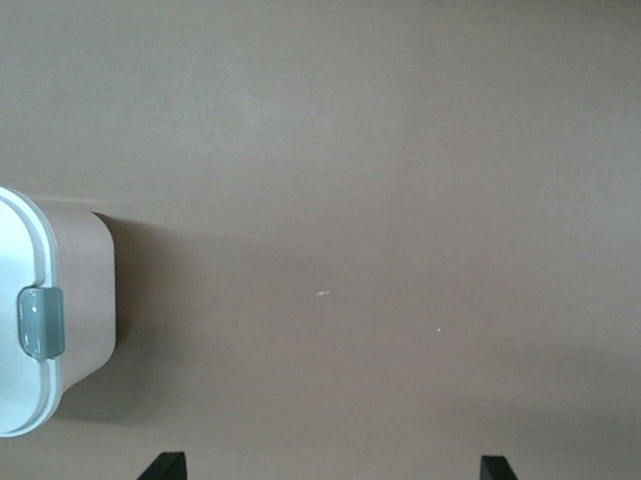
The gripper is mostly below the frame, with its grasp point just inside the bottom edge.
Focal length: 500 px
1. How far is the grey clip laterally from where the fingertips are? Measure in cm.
28.0 cm to the left
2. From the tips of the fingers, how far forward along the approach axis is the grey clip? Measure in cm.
27.9 cm
